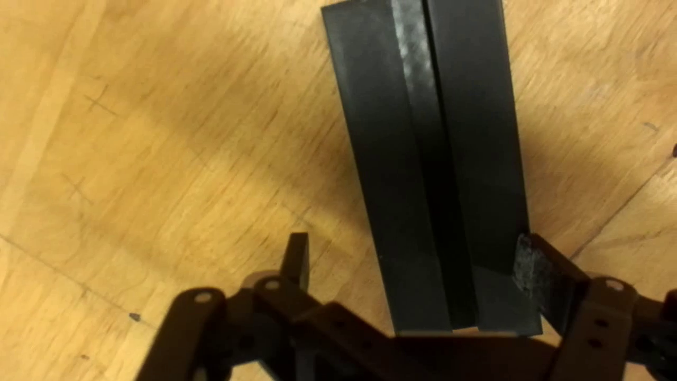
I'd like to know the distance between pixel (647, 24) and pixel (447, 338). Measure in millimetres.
It comes to 146 mm.
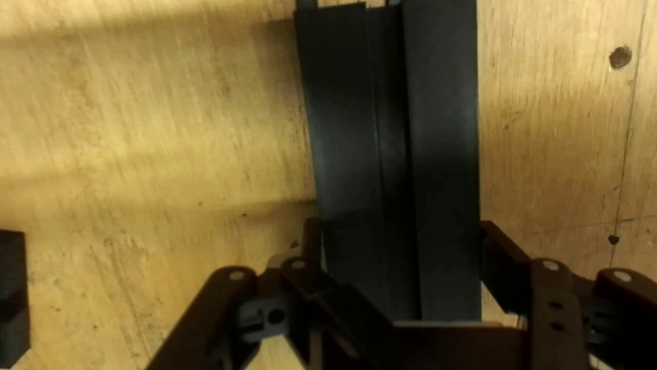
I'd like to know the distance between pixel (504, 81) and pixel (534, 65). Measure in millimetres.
It comes to 14 mm.
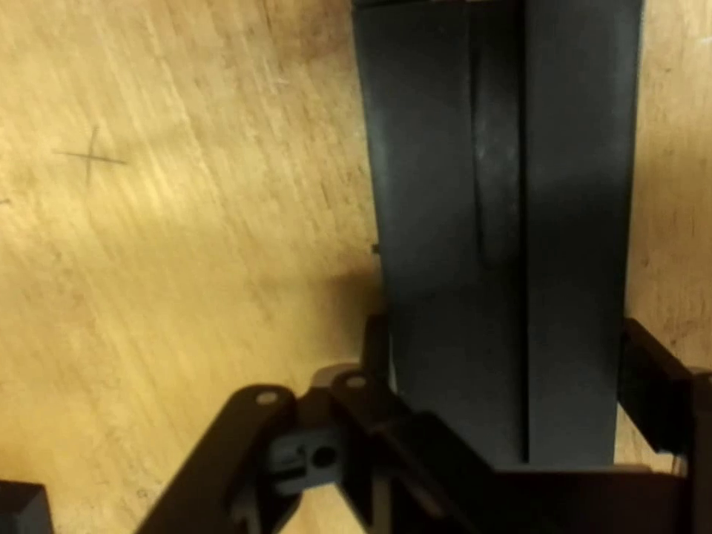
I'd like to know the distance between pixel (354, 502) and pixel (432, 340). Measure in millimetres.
It comes to 53 mm.
